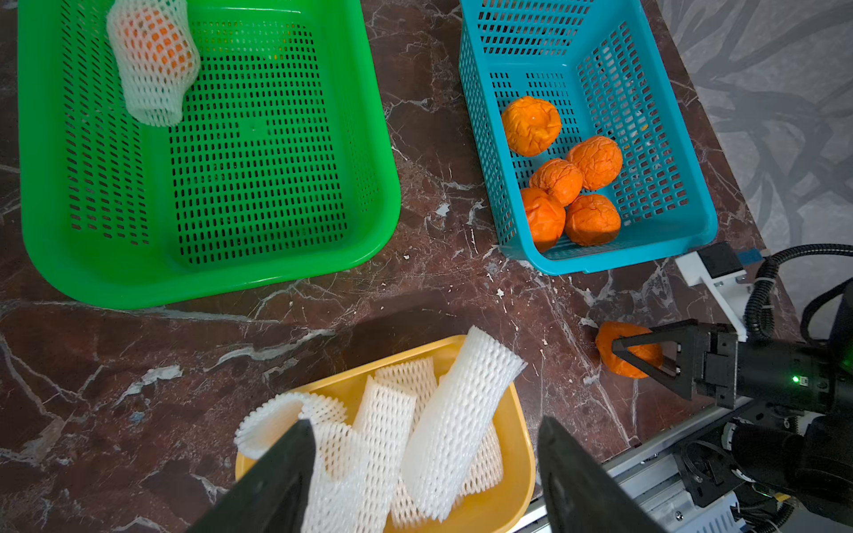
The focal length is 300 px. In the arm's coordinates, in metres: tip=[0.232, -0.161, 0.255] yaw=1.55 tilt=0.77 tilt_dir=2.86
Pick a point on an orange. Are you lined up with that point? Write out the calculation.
Orange: at (620, 332)
Going straight down, the gripper lands at: (374, 380)
Error right in the image ≈ 0.295 m
Error up in the image ≈ 0.043 m
Image right, in the arm's axes = (cos(yaw), sin(yaw)) = (cos(1.55), sin(1.55)) = (0.021, 1.000)
Image up, in the arm's axes = (-sin(yaw), cos(yaw)) = (-1.000, 0.021)
Move = error right × image right + error up × image up = 0.295 × (0.021, 1.000) + 0.043 × (-1.000, 0.021) = (-0.037, 0.296) m
New position = tip + move = (0.232, -0.161) + (-0.037, 0.296) = (0.195, 0.135) m
Length of the move = √((-0.037)² + 0.296²) = 0.298 m
Lined up (within 0.02 m)? 0.298 ≥ 0.02, so no
